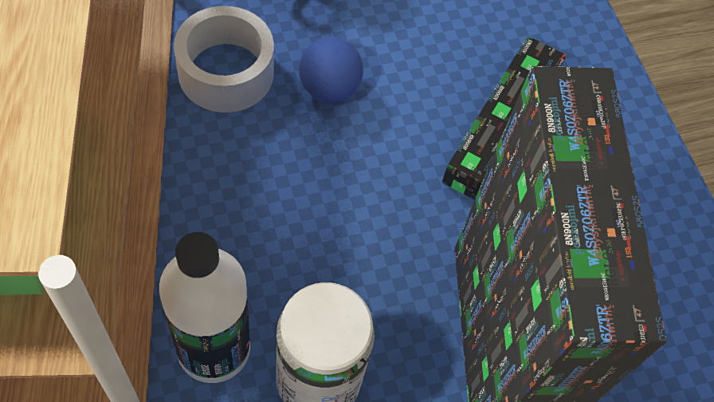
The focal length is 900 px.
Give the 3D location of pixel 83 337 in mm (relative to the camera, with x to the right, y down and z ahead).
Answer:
(-158, 79, 523)

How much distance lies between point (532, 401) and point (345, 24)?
20.16 inches

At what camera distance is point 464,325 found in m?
0.834

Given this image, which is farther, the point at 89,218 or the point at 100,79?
the point at 100,79

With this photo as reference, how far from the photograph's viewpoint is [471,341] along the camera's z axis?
802 mm

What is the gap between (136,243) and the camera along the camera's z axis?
0.853m

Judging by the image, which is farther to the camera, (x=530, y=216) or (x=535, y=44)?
(x=535, y=44)

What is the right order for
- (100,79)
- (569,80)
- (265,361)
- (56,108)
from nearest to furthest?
(56,108)
(569,80)
(100,79)
(265,361)

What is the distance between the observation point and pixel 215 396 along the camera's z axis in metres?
0.797

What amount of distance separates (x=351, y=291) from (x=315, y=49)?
0.306 m

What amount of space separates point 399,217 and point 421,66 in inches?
7.37

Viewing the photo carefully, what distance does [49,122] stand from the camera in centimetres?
50.1

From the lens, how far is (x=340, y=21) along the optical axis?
1.003 meters

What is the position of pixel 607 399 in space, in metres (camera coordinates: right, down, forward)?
(0.229, 0.181, 0.826)

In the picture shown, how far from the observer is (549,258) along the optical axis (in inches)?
22.65

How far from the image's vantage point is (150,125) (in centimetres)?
91.4

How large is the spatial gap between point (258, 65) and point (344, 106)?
10.3cm
